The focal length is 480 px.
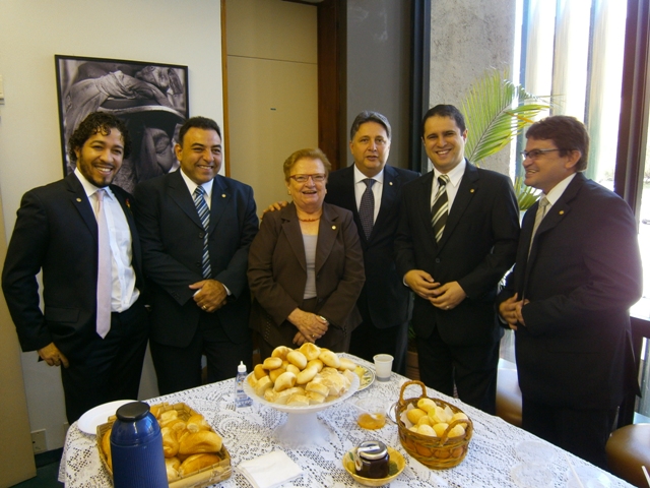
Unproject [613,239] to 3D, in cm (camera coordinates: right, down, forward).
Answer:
(107, -2, 180)

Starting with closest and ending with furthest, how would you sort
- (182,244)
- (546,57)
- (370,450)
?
(370,450)
(182,244)
(546,57)

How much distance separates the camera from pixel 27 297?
7.05ft

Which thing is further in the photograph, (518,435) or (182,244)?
(182,244)

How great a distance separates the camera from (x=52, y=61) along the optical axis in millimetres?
2701

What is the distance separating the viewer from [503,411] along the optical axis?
2.58 meters

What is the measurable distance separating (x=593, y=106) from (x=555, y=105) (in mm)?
312

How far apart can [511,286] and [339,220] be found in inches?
34.5

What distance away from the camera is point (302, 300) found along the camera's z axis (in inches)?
93.4

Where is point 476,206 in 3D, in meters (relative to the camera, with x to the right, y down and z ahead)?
(0.73, -0.18, 2.32)

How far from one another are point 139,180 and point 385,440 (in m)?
2.27

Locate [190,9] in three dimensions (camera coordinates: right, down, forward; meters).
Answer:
(-0.84, -1.46, 3.03)

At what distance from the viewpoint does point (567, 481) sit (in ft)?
3.98

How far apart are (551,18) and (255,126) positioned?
2.21m

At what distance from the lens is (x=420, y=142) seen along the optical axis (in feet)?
12.7

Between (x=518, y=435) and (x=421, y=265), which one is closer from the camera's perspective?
(x=518, y=435)

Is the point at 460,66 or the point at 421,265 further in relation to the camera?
the point at 460,66

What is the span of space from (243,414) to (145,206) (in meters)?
1.32

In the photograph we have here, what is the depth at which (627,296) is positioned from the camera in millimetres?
1801

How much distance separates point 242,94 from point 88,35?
110 cm

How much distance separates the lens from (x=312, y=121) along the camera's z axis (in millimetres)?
3920

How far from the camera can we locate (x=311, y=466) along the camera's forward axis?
53.1 inches

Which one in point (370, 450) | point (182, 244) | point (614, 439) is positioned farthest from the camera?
point (182, 244)
